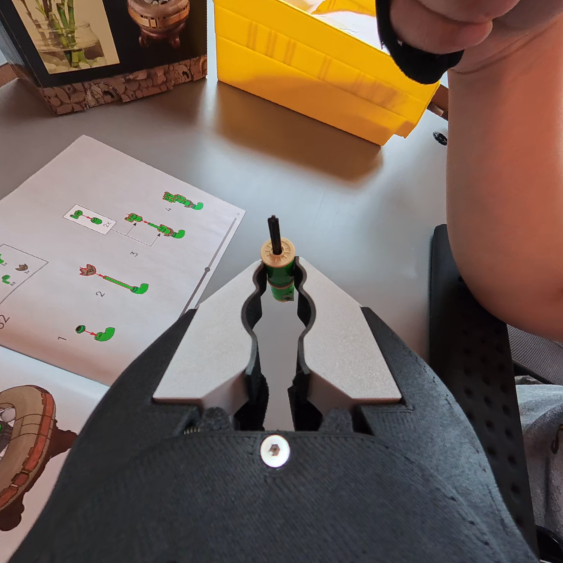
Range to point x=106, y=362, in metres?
Roughly 0.172 metres from the viewpoint.
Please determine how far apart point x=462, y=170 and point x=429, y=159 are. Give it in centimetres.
About 26.4 centimetres, straight-line.
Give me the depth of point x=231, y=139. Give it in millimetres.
Depth: 300 millimetres.
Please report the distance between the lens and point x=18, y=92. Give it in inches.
9.5 inches or so.
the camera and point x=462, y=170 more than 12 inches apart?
no
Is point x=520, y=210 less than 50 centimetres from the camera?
yes
